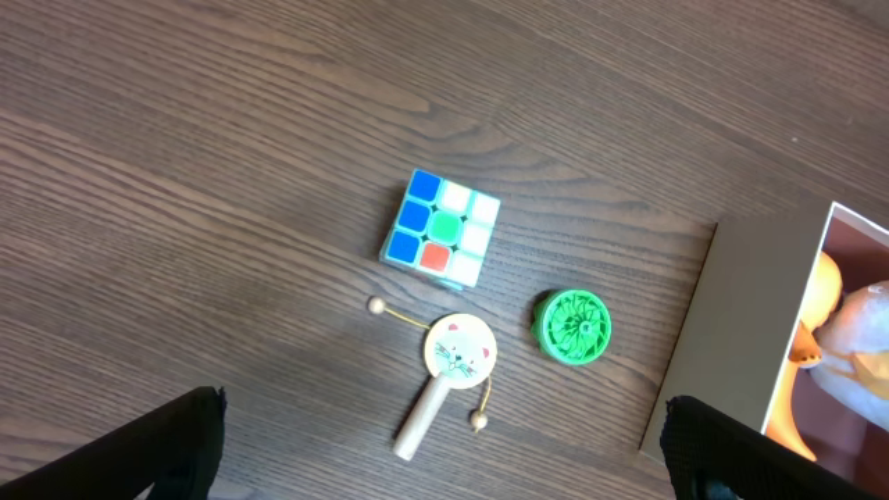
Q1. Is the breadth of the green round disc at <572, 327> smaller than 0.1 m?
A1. yes

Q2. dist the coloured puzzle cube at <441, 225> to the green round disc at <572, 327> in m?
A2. 0.121 m

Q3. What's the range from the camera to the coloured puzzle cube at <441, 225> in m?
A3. 0.263 m

